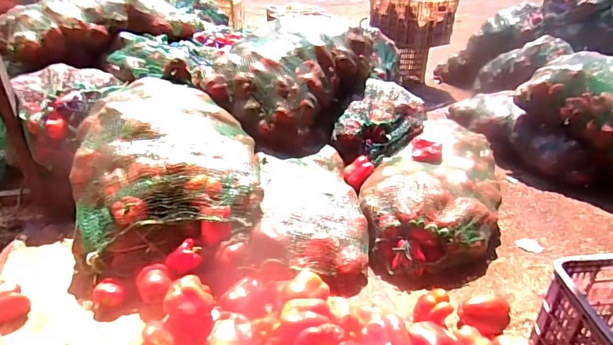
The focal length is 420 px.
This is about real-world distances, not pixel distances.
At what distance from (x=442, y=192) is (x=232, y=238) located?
670 mm

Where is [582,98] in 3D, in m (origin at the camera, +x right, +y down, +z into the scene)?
(1.156, -0.307, 1.694)

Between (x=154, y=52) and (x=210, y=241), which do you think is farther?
(x=154, y=52)

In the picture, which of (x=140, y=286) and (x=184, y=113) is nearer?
(x=140, y=286)

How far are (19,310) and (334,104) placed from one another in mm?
1187

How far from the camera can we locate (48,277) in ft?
4.158

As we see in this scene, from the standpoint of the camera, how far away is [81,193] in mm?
1231

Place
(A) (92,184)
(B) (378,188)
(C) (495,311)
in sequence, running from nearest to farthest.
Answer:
(C) (495,311) → (A) (92,184) → (B) (378,188)

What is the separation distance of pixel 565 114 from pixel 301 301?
4.781ft

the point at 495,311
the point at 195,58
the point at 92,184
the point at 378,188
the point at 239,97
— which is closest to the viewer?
the point at 495,311

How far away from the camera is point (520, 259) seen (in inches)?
53.14

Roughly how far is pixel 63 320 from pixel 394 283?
91.2cm

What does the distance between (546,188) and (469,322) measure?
1.060m

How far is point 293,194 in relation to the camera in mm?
1355

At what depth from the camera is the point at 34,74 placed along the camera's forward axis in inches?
62.78

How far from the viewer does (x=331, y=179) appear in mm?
1468

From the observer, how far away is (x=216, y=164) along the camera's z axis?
4.132 feet

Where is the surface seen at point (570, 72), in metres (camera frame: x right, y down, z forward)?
(1.134, -0.427, 1.747)

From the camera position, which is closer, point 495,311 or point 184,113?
point 495,311

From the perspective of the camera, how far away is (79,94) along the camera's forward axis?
1485 millimetres

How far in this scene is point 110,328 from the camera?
112.1cm

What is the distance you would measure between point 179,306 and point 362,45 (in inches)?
49.99

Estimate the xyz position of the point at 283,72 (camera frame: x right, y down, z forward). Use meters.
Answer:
(-0.079, -0.364, 1.553)
